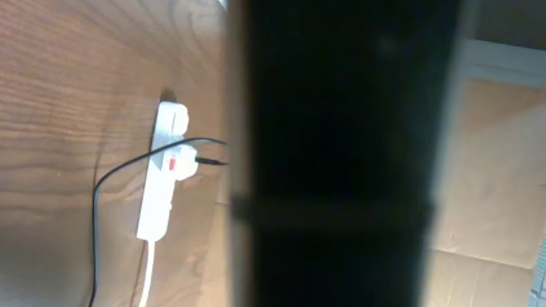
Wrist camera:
### What depth would a depth sensor at the camera report for the surface at x=466, y=92?
94.7 cm.

### Camera distance of the surface at x=221, y=232?
108.5 cm.

### How far from the camera would you say the socket @ x=163, y=190 is?
62.5 cm.

### Any idea how far the socket @ x=163, y=190 is from the surface at x=216, y=218?
46.5 cm.

### Please determine whether the surface at x=213, y=200 is closer to the camera than the surface at x=75, y=185. Return a boolean.
False

